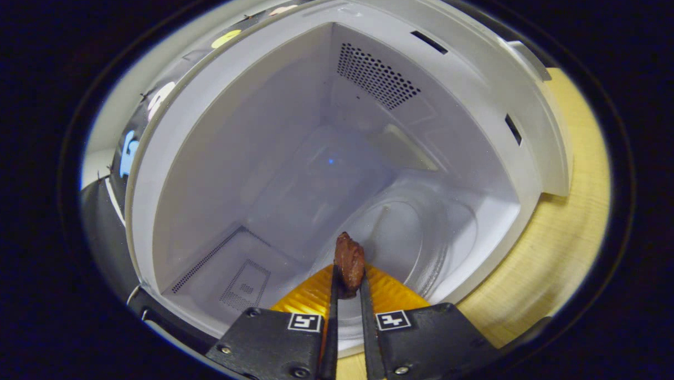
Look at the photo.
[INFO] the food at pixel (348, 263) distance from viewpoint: 4.7 in
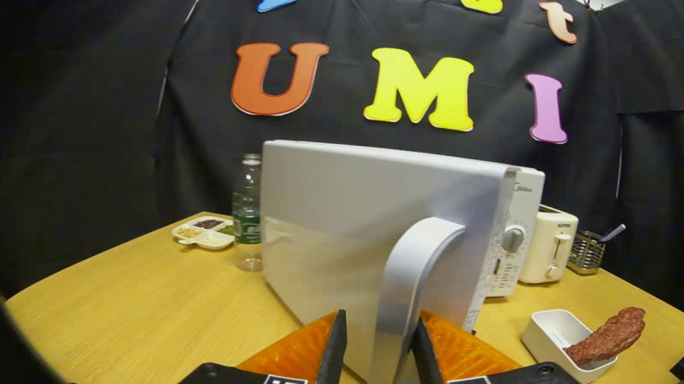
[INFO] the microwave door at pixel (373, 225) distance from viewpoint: 6.3 in
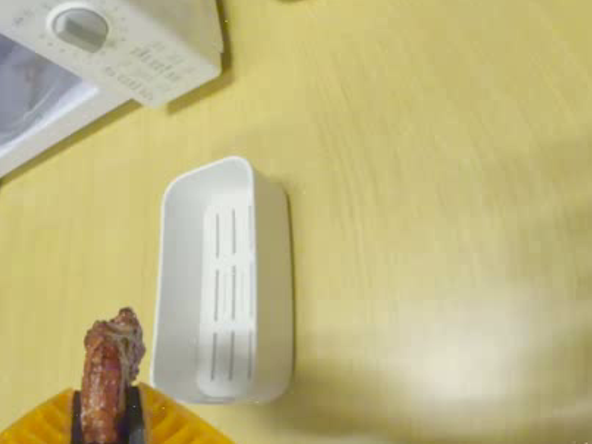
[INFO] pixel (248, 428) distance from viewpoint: 10.6 in
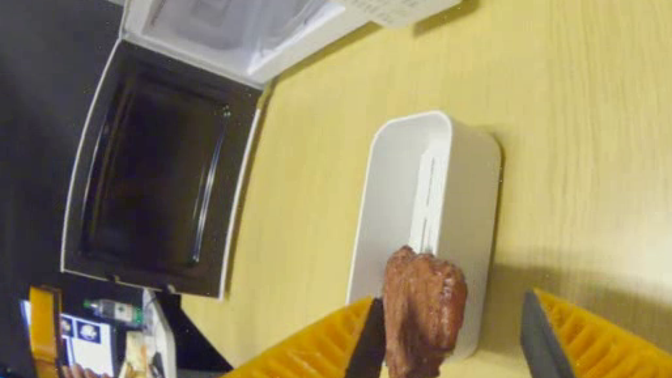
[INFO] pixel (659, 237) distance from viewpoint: 5.7 in
